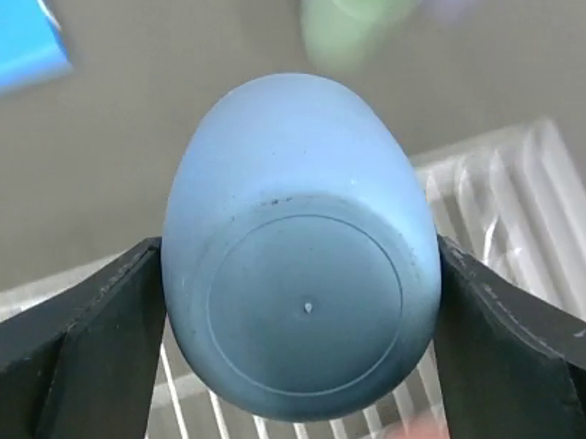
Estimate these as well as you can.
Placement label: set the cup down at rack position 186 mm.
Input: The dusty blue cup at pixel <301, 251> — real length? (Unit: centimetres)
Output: roughly 8.4 centimetres
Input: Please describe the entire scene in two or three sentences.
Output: A smooth blue cup-like object is held between two dark gripper fingers, with its round, flat end facing the camera. Behind it are a white slatted rack and a plain greyish surface. Blurred green and purple items appear near the top, a bright blue item lies at the upper left, and a reddish item is partly visible near the bottom.
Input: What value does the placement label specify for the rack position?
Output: The placement label specifies 186 mm.
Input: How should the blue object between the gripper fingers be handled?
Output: Grip its sides gently but securely.
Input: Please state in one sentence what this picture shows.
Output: The picture shows a blue cup-like object held between two dark gripper fingers above a white slatted rack.
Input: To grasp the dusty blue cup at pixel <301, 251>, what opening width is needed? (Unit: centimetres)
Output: roughly 5.7 centimetres
